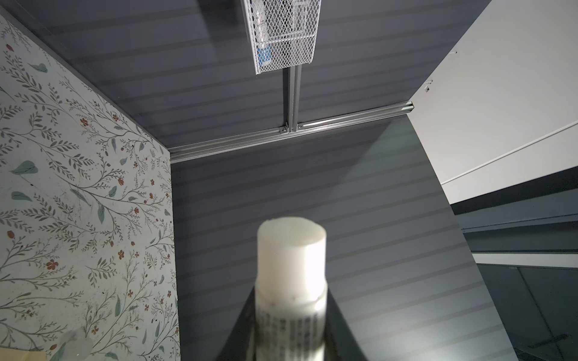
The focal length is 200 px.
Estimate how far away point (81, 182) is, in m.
0.36
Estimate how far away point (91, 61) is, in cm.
41.5
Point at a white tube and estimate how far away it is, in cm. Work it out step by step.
Location: (290, 281)
Endpoints: (254, 288), (327, 288)
Size in pixels = 327 - 254 = 73 px
Physical size: about 2.5 cm
Distance from the camera = focal length * physical size / size in pixels = 200 * 2.5 / 73 = 6.8 cm
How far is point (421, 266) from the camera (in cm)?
64.5
